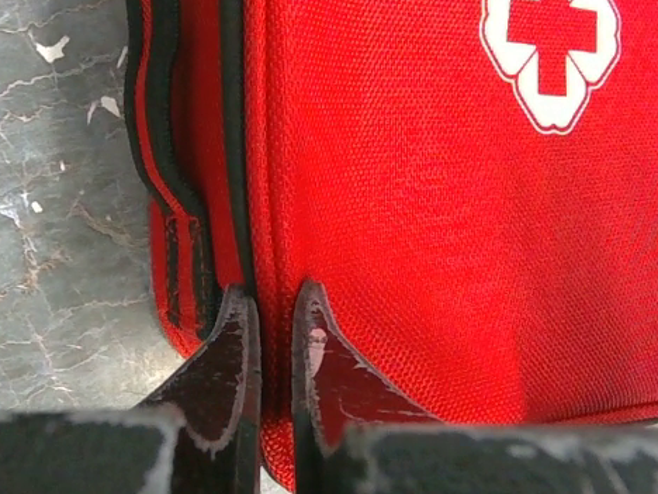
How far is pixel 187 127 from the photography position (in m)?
0.15

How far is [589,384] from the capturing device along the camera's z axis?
202 mm

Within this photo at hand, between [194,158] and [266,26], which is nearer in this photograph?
[266,26]

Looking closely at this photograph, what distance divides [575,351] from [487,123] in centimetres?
8.0

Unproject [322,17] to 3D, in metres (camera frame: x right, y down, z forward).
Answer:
(-0.002, -0.052, 0.136)

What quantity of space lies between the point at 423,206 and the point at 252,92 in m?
0.06

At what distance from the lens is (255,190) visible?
129 millimetres

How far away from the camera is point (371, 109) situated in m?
0.15

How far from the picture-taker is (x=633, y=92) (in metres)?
0.20

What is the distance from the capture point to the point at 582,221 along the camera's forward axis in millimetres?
197

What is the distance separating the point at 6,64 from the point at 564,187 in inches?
7.09

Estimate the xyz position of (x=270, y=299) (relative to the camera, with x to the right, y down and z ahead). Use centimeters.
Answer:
(-1.3, 1.1, 13.0)

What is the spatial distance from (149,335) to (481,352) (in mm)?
114

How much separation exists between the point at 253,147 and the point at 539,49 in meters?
0.10

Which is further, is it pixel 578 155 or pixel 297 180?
pixel 578 155

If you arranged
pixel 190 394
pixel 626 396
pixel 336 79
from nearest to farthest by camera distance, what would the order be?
pixel 190 394
pixel 336 79
pixel 626 396

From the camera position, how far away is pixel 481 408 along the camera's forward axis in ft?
0.58

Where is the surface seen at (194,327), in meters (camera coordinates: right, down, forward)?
(-0.037, 0.022, 0.166)

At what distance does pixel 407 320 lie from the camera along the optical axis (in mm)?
161

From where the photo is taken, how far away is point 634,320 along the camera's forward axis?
0.21 metres

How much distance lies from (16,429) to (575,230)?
18.8 cm

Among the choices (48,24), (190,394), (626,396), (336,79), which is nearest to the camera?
(190,394)

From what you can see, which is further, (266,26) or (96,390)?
(96,390)
